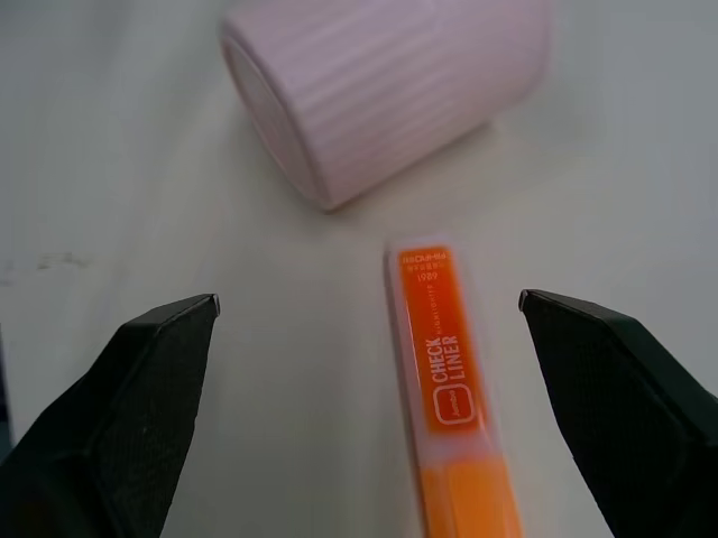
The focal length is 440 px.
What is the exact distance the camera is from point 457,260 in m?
0.156

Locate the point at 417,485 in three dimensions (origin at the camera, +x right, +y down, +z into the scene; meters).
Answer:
(0.019, 0.063, 0.127)

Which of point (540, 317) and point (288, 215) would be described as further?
point (288, 215)

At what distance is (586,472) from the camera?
7.6cm

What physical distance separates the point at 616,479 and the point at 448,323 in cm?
7.4

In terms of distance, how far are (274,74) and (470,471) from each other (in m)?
0.121

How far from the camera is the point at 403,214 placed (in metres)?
0.168

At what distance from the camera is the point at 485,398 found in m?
0.129

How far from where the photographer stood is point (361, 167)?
0.470 ft

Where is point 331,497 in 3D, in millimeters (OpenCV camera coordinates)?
(-6, 67, 129)

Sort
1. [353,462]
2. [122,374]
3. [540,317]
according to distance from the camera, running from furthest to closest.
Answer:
[353,462] > [540,317] > [122,374]

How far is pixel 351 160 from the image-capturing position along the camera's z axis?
0.139 m

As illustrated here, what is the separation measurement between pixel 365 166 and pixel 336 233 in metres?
0.032

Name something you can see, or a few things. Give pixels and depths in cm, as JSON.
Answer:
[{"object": "short orange tube", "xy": [444, 381], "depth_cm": 13.1}, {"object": "mug", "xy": [392, 80], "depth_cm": 13.1}]

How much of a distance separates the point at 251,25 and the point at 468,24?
6.5 cm

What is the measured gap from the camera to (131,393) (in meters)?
0.061

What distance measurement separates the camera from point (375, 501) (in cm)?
12.8

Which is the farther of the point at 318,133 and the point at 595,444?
the point at 318,133
